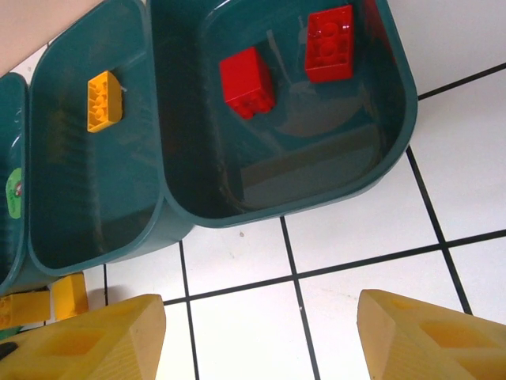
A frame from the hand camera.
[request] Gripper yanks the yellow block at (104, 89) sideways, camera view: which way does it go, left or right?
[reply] right
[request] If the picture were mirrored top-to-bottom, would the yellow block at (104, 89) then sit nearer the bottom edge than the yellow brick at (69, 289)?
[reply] yes
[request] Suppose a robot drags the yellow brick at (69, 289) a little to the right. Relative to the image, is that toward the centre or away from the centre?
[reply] toward the centre
